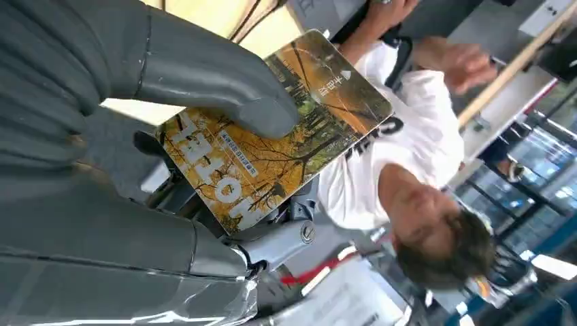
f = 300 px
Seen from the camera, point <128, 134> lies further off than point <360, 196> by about 61.0 centimeters.
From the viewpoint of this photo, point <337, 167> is 78.2 centimeters away.
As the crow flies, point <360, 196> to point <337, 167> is 10.1 centimeters.
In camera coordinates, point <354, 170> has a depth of 79.3 centimeters.
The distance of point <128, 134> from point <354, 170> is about 113.3 centimeters.
